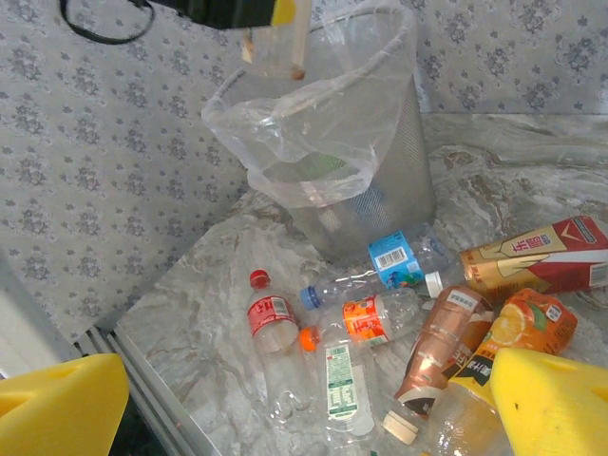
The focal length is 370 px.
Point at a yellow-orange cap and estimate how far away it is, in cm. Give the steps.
Pixel: (309, 334)
Opposite edges: (309, 327), (309, 351)
Span in pixels = 351 − 327 = 24 px
Real span ≈ 3.0 cm
Distance from the camera = focal length × real span ÷ span in pixels = 370 × 3.0 ÷ 24 = 46.2 cm
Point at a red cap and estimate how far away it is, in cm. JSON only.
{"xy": [258, 279], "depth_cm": 57.8}
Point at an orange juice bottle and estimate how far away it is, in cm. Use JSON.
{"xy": [533, 322], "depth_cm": 34.0}
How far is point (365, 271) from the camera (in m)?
0.481
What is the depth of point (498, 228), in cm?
50.2
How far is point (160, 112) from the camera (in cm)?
75.2
